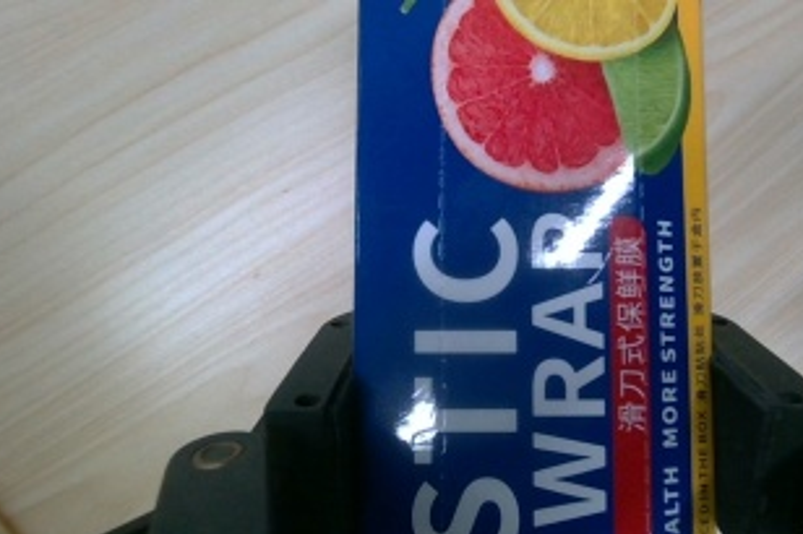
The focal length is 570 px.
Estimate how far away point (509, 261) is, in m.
0.082
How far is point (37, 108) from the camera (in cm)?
21.0
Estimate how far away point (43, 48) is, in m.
0.209
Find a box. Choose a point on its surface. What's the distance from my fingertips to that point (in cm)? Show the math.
Where the fingertips would meet: at (517, 350), depth ≈ 11.4 cm
Box: at (533, 316), depth ≈ 8.2 cm
Ahead = object depth - fingertip depth = 8.2 - 11.4 = -3.2 cm
Right of the fingertips ≈ 0.0 cm
Down from the fingertips ≈ -0.7 cm
Distance = sqrt(ahead^2 + right^2 + down^2) = sqrt((-3.2)^2 + 0.0^2 + (-0.7)^2) = 3.3 cm
